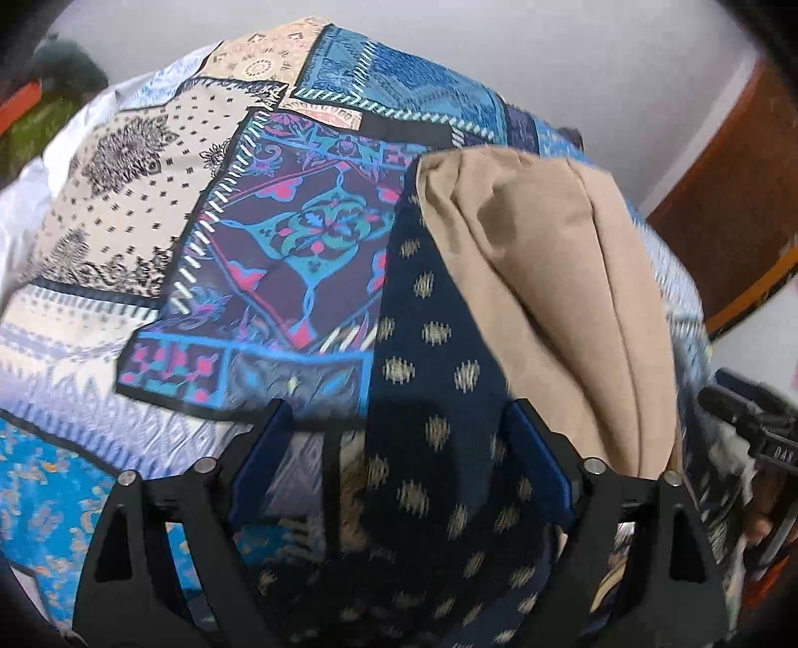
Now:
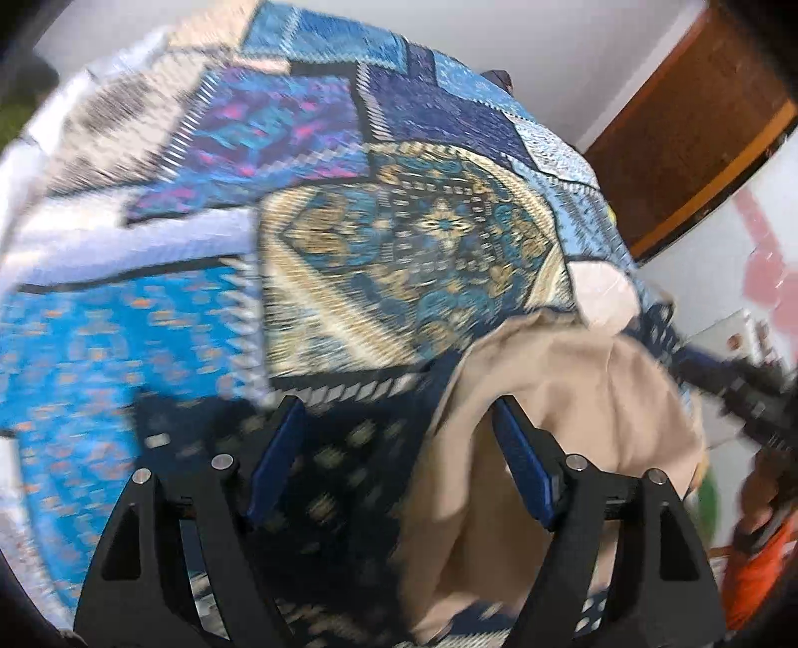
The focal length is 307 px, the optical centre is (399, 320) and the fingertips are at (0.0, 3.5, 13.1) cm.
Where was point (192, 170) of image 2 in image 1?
[213, 290]
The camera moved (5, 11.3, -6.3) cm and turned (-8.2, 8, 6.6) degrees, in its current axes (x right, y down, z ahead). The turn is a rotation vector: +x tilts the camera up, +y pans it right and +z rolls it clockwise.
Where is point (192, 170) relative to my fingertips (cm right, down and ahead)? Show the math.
Same point in image 1: (213, 290)
Lens distortion: too large to triangulate
Depth by eye ≈ 20.6 cm
Right of the camera ≈ -18.8 cm
Down from the camera ≈ -13.7 cm
From the fingertips = (right, down, depth) - fingertips = (-18.8, -13.7, 20.6) - (0.0, 3.5, 13.1) = (-18.8, -17.2, 7.5) cm
If I closed now, would that point be between the fingertips? no
